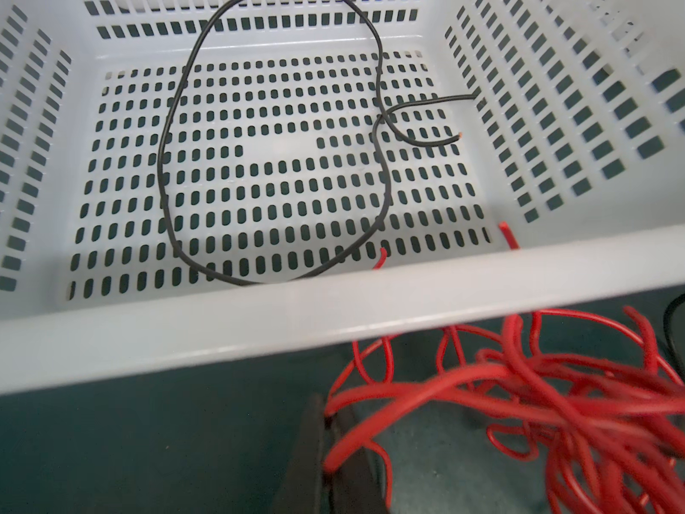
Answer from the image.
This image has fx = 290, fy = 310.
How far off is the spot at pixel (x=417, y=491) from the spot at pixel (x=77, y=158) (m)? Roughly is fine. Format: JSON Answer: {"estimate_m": 0.26}
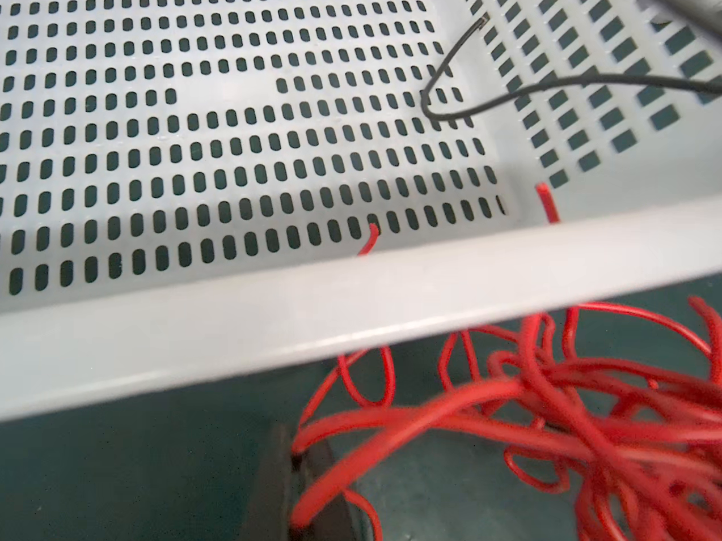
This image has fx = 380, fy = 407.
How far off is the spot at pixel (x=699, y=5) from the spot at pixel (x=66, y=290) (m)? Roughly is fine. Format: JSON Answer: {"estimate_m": 0.25}
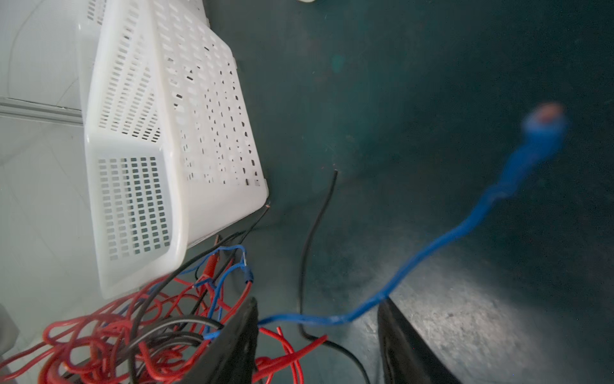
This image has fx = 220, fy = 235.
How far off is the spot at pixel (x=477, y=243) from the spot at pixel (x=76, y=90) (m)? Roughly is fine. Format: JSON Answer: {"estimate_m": 0.90}
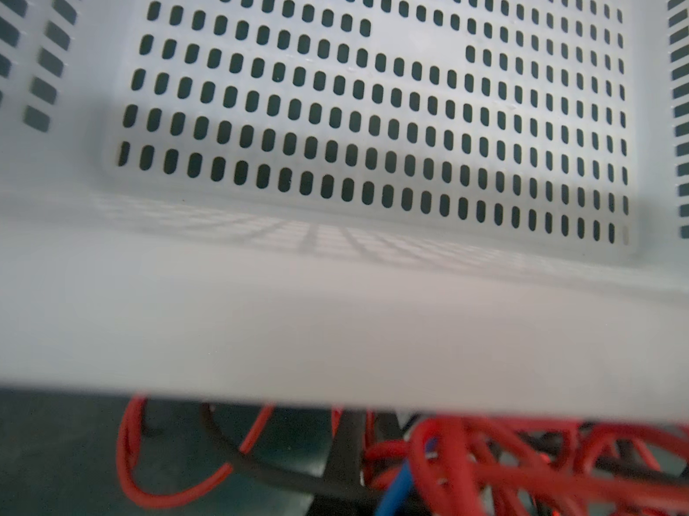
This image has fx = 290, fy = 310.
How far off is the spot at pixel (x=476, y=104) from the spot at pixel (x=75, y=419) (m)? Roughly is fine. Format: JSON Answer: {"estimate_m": 0.22}
